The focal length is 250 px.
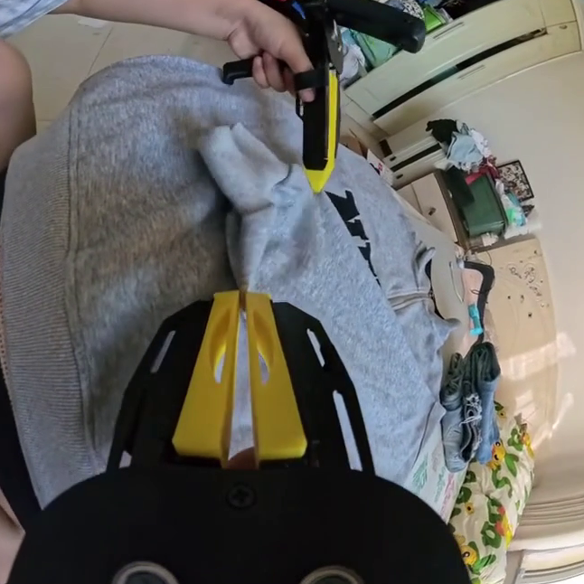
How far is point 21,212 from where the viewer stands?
0.11m

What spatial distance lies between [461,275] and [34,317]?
1.73m

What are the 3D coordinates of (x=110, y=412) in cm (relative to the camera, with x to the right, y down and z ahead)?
(-11.3, 7.9, 12.4)

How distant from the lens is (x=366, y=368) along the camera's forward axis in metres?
0.35

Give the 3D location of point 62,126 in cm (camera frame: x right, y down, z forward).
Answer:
(-18.0, -14.2, 12.4)

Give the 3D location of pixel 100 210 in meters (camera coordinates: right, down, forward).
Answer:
(-0.131, -0.059, 0.139)

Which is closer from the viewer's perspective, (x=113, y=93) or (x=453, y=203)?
(x=113, y=93)

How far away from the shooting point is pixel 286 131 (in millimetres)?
352

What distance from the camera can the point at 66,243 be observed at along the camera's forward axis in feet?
0.40

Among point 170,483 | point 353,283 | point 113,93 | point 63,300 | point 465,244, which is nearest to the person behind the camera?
point 170,483

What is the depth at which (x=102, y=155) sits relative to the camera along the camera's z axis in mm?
141

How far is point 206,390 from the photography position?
0.228 ft

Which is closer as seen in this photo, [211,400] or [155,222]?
[211,400]

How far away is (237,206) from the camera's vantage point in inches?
8.10

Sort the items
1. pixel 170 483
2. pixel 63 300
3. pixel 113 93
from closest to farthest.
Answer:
1. pixel 170 483
2. pixel 63 300
3. pixel 113 93

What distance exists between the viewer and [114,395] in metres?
0.13

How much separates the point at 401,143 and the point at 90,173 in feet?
10.68

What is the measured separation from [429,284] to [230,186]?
64.5cm

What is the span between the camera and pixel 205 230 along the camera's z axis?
0.20 metres

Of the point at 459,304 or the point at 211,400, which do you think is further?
the point at 459,304

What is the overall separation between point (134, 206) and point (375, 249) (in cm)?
40.6

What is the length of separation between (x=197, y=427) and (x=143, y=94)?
11.42 inches

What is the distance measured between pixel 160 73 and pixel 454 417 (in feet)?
3.18
